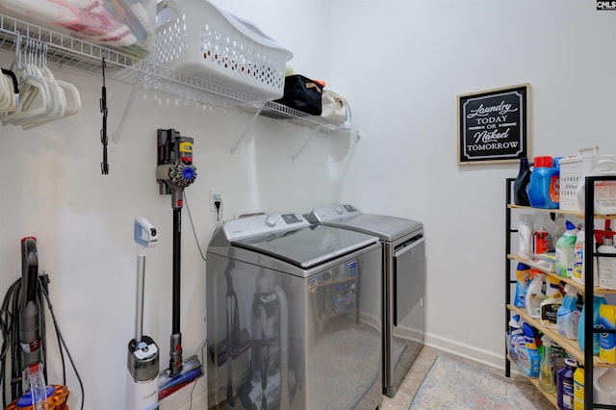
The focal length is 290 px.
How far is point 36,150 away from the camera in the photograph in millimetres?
1071

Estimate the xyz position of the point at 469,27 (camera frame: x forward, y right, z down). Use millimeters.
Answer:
(2123, 1162, -1279)

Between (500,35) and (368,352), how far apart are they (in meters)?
2.23

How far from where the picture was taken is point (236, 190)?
71.3 inches

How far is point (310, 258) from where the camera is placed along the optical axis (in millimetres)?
1280

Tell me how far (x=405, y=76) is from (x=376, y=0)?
2.43 feet

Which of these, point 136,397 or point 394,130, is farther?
point 394,130

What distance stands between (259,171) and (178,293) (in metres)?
0.90

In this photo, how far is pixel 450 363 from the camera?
213cm

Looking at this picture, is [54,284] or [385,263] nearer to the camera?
[54,284]

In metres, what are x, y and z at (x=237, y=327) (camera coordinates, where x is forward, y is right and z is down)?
(1.46, -0.35, 0.61)

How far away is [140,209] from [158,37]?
753 mm

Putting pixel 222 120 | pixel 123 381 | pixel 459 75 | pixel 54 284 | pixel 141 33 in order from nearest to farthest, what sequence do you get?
1. pixel 141 33
2. pixel 54 284
3. pixel 123 381
4. pixel 222 120
5. pixel 459 75

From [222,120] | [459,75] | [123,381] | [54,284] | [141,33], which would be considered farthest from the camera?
[459,75]

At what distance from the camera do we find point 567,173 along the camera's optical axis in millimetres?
1429

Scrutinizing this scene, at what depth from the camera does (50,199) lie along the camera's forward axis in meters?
1.11

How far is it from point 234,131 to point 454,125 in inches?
63.0

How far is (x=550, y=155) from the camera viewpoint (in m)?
1.88

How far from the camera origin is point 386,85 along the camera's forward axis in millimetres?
2498

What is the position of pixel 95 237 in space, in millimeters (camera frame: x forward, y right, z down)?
(1229, -885, 134)

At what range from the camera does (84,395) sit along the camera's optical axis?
121cm

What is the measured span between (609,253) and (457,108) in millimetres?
1303

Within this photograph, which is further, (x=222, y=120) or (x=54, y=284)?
(x=222, y=120)
